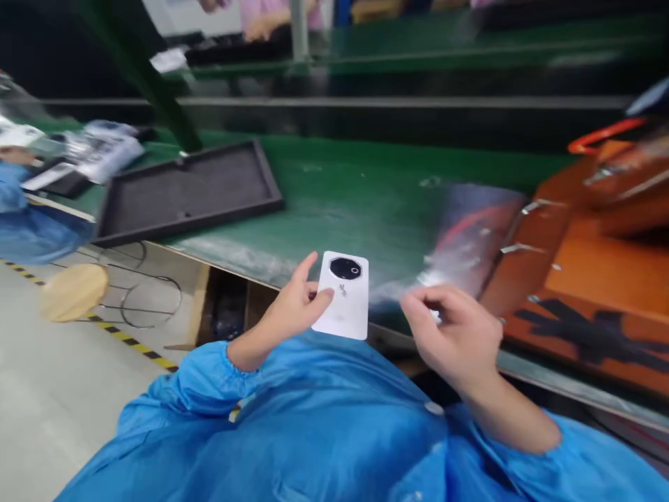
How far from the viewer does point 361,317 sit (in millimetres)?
329

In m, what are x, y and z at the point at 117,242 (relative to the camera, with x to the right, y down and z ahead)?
(-0.458, -0.025, 0.370)

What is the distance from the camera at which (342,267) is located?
37.5cm

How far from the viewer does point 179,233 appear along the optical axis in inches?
15.95

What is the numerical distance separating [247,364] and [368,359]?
9.25 inches

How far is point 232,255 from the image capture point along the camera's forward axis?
1.299ft

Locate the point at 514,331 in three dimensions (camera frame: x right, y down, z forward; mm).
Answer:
(189, 119, 319)

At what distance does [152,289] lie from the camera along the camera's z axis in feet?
3.45

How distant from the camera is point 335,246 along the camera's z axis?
417 mm

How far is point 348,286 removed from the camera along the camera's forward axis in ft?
1.17

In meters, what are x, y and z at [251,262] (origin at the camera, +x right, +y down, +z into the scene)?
(-0.152, 0.028, 0.392)

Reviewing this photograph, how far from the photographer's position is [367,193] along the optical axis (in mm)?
479

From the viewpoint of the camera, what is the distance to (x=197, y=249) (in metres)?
0.40

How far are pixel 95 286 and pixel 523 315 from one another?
112.3 centimetres

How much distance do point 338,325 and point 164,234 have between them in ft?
1.32
